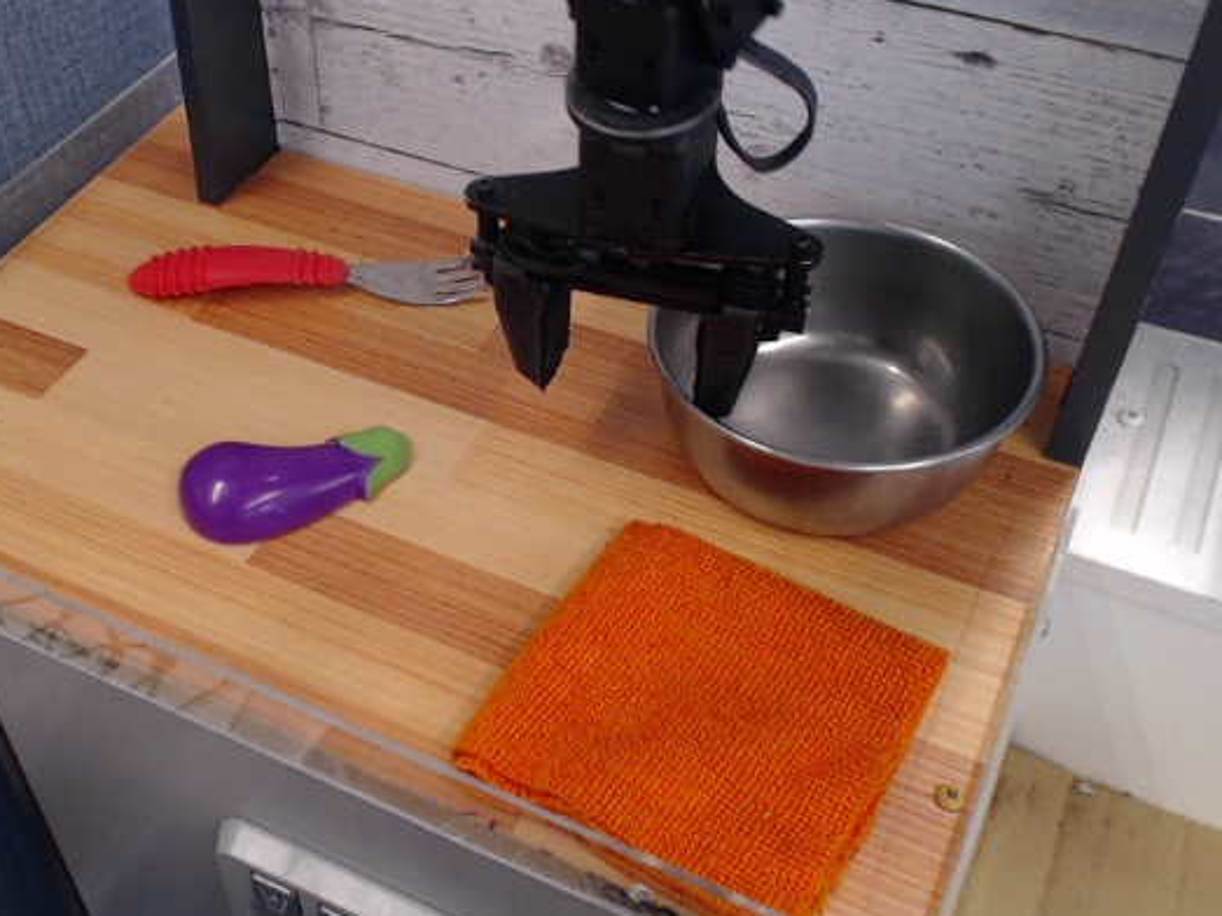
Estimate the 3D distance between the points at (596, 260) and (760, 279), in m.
0.049
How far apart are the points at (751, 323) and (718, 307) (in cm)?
1.1
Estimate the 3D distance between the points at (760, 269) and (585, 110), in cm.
7.4
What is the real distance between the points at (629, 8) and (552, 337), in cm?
12.9
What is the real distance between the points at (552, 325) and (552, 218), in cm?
4.7
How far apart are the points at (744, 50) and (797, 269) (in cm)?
6.3
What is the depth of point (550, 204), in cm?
40.8
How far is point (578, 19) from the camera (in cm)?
35.1
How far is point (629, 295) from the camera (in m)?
0.419
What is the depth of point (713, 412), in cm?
43.1
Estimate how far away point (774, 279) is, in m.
0.407
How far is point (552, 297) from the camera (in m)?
0.439
